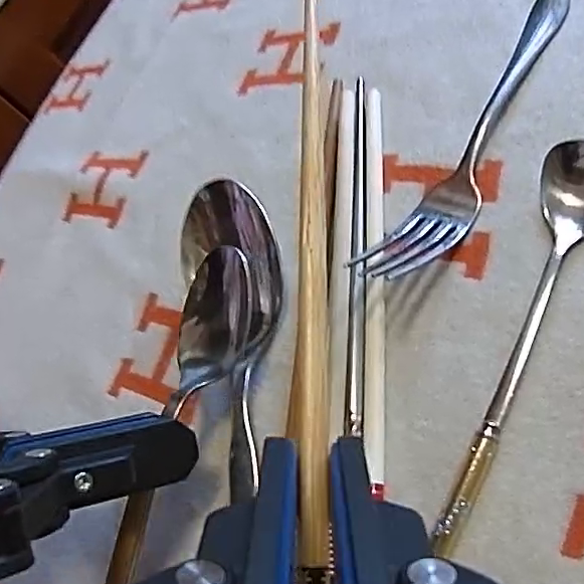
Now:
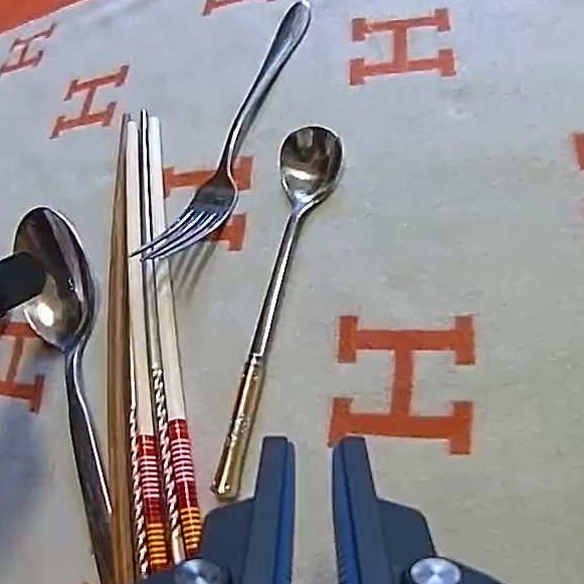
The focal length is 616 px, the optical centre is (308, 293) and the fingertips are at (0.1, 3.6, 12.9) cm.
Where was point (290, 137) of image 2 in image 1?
[559, 147]
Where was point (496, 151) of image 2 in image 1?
out of view
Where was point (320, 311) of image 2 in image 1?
[576, 380]
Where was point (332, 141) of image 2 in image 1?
out of view
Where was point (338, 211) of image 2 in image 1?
out of view
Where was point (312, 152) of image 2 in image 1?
out of view
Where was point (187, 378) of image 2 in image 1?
[392, 432]
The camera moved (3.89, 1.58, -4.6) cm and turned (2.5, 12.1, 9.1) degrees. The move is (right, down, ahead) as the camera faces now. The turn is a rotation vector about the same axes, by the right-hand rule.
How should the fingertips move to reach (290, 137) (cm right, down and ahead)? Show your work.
In image 1: (559, 147)
Lens distortion: too large to triangulate
Depth by eye: about 23.9 cm
Right of the camera = (x - centre x) * depth / focal length = (290 - 308) * 23.9 / 616 = -0.7 cm
Down from the camera = (y - centre y) * depth / focal length = (137 - 293) * 23.9 / 616 = -6.1 cm
From the fingertips = (right, down, depth) - fingertips = (-0.7, -6.1, 23.9) - (0.1, 3.6, 12.9) = (-0.8, -9.7, 11.0) cm
Between the fingers? no
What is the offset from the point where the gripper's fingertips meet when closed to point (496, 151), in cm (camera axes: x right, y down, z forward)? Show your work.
In image 1: out of view, so can't triangulate
Depth by eye: about 21.5 cm
Right of the camera: about 6.9 cm
Down from the camera: about -5.3 cm
From the fingertips = (right, down, depth) - fingertips = (6.9, -5.3, 21.5) - (0.1, 3.6, 12.9) = (6.8, -8.9, 8.6) cm
Between the fingers? no
